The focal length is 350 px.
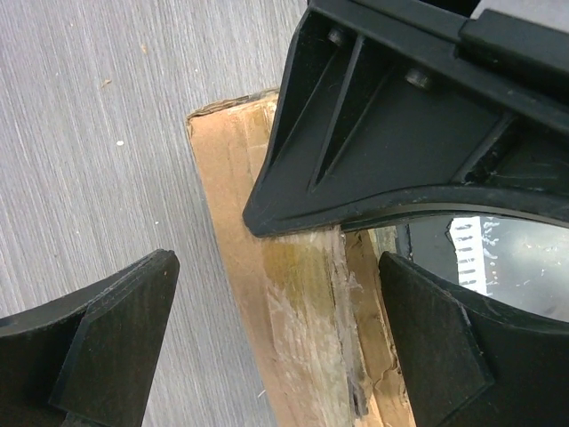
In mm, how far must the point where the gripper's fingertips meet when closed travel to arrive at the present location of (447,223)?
236

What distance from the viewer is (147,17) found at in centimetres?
30.6

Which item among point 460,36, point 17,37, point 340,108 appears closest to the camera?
point 460,36

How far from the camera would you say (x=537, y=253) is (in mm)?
329

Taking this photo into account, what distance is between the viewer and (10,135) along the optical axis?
321 mm

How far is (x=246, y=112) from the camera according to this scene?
133 millimetres

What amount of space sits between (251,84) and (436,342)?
10.85 inches

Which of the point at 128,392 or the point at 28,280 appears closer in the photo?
the point at 128,392

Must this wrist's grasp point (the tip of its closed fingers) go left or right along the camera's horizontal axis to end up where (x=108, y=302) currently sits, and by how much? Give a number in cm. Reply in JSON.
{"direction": "left", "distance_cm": 4.3}

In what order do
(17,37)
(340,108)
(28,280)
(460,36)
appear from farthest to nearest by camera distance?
(28,280), (17,37), (340,108), (460,36)

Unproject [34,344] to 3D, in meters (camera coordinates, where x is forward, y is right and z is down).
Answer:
(0.064, -0.047, 0.024)

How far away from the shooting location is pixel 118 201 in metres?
0.329

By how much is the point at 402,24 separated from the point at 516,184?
0.041m

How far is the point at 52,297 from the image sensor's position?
343 millimetres

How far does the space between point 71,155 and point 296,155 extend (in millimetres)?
292

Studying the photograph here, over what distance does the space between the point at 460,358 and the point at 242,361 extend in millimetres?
303

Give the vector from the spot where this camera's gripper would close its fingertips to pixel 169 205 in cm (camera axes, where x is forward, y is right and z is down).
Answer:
(18.0, -10.6, -2.7)

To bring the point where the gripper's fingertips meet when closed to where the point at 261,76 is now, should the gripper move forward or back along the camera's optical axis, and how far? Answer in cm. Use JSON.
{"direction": "forward", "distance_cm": 16.3}

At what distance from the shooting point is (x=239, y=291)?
145mm

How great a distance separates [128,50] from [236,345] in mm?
295

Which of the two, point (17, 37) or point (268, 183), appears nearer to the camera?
point (268, 183)

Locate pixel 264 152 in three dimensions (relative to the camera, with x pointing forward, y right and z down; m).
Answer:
(0.132, -0.008, -0.024)

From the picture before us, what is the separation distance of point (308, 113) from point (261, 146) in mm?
26

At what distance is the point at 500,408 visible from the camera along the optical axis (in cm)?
7.1

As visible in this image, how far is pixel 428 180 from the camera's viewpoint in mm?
82

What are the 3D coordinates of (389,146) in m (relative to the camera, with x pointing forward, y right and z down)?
(0.091, 0.027, -0.018)
